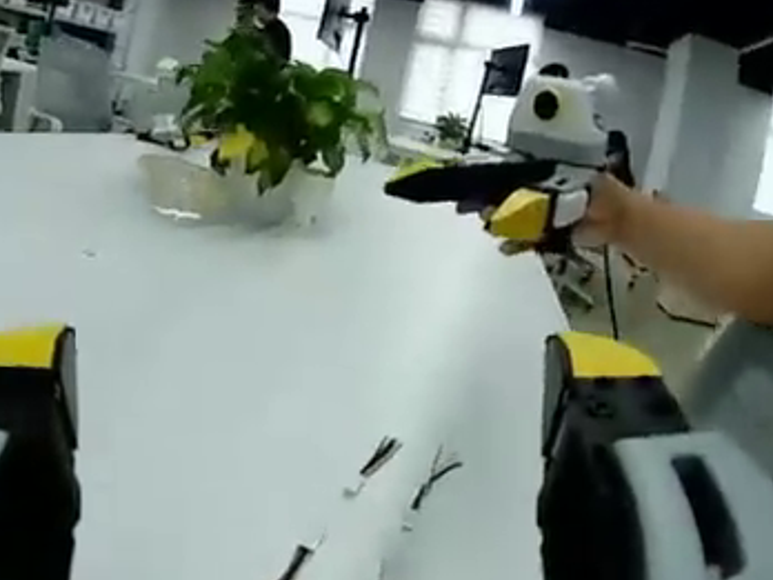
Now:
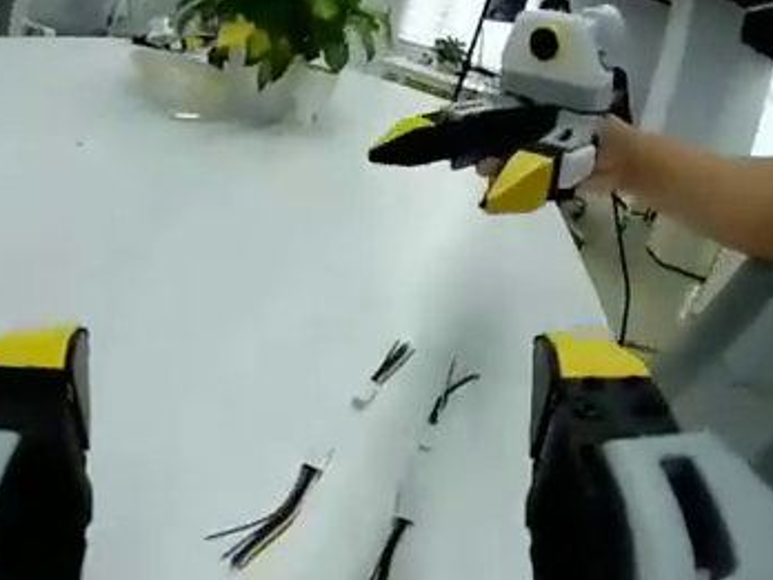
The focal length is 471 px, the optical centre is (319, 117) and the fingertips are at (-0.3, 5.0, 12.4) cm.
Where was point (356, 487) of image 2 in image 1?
[346, 566]
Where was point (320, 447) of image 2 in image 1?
[312, 530]
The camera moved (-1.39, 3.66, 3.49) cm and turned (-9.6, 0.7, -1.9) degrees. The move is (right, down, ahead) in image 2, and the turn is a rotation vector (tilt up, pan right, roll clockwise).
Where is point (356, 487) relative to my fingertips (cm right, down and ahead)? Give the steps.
In image 1: (346, 566)
Lens distortion: too large to triangulate
Estimated depth ≈ 17.4 cm
Right of the camera ≈ 1.8 cm
Down from the camera ≈ 17.8 cm
Offset = (right, down, depth) − fingertips = (1.8, 17.8, 17.4) − (-0.3, 5.0, 12.4) = (2.1, 12.8, 5.0) cm
If I closed now, would that point be between the fingertips? no
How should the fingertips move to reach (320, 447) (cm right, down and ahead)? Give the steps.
In image 1: (312, 530)
Lens distortion: too large to triangulate
Estimated depth ≈ 19.8 cm
Right of the camera ≈ 0.0 cm
Down from the camera ≈ 16.9 cm
Offset = (right, down, depth) − fingertips = (0.0, 16.9, 19.8) − (-0.3, 5.0, 12.4) = (0.3, 11.9, 7.4) cm
If I closed now, would that point be between the fingertips? no
